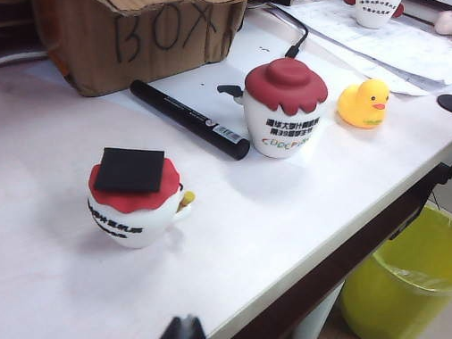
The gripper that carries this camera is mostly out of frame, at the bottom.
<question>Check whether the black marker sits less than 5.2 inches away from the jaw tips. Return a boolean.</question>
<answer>false</answer>
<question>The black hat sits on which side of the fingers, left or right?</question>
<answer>left</answer>
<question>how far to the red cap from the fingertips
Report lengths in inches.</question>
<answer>8.5 inches</answer>
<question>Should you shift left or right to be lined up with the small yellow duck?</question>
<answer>right</answer>
